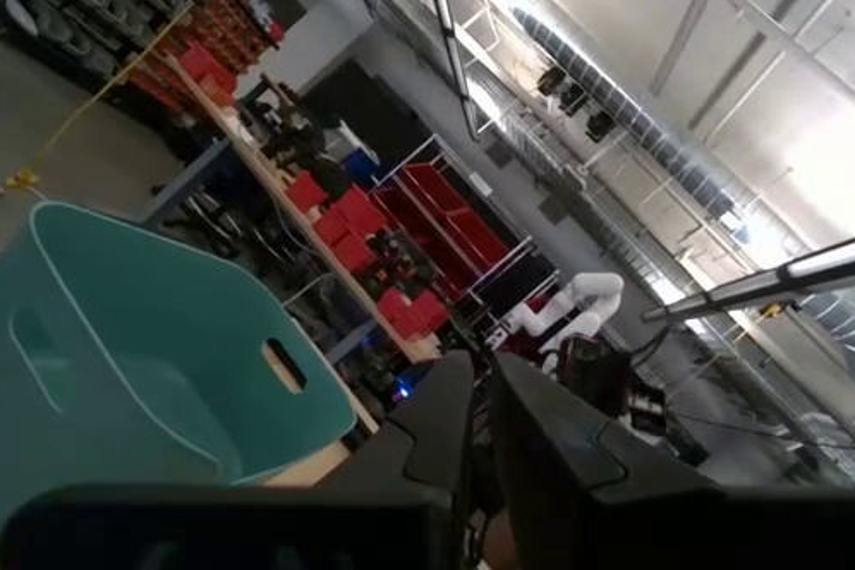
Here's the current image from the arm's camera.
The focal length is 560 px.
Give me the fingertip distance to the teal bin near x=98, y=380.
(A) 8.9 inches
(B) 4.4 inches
A
